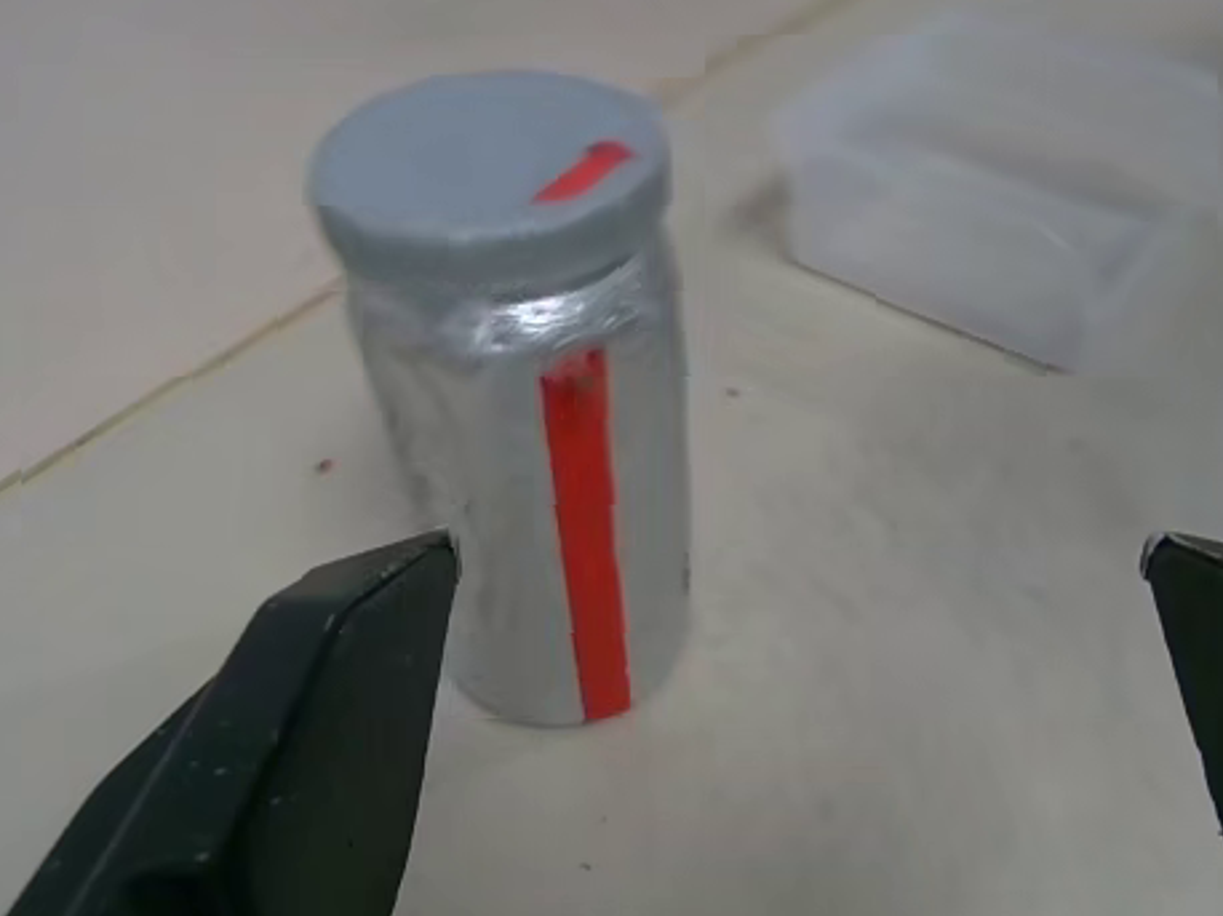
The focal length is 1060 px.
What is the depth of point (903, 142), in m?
0.35
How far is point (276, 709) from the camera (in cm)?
6.7
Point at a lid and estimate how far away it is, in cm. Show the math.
Position in the image: (487, 164)
Edges: (311, 177), (668, 177)
Size in pixels = 668 − 311 = 357 px
Physical size ≈ 5.0 cm
Depth = focal length × physical size ÷ size in pixels = 1060 × 5.0 ÷ 357 = 14.8 cm
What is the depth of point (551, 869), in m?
0.18
